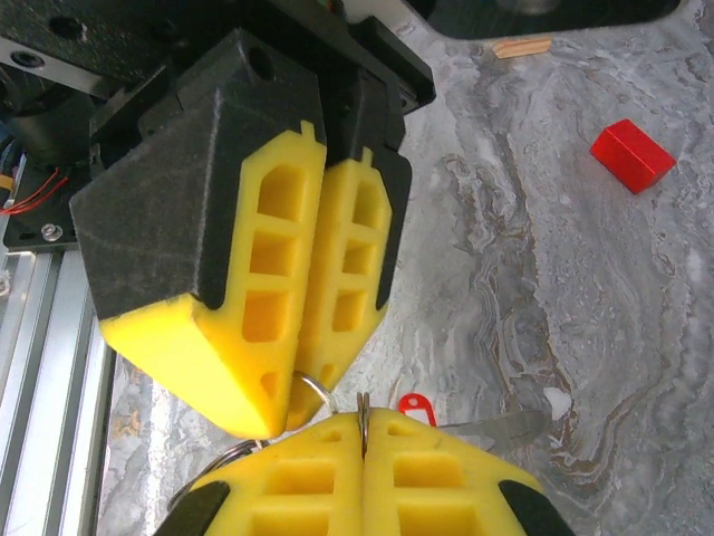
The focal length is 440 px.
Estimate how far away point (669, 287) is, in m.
0.344
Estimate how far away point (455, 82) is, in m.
0.448
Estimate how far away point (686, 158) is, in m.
0.416
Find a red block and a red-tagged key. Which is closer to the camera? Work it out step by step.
Red block: at (623, 147), depth ~ 37.8 cm
Red-tagged key: at (415, 404), depth ~ 28.7 cm
Depths: 28.7 < 37.8
Answer: red-tagged key
